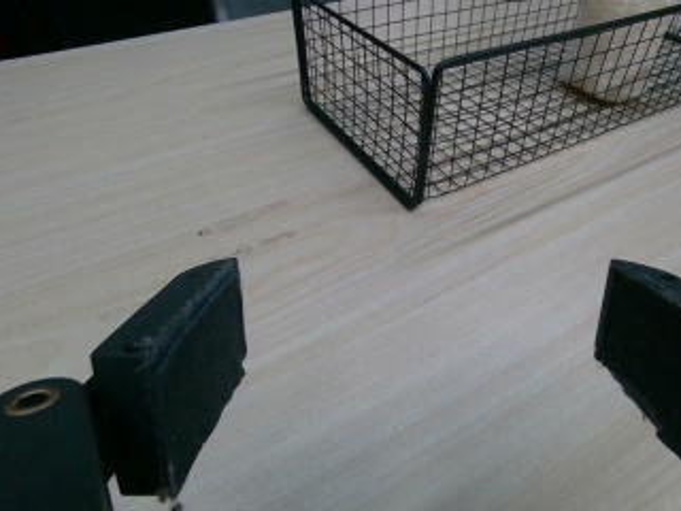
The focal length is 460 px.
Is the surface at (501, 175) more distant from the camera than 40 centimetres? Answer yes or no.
No
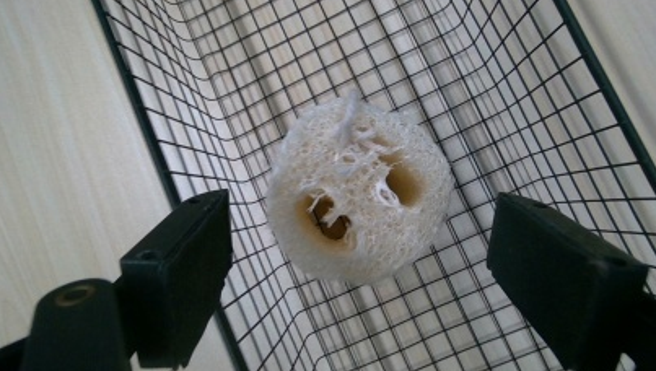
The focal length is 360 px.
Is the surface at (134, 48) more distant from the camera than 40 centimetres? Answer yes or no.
No
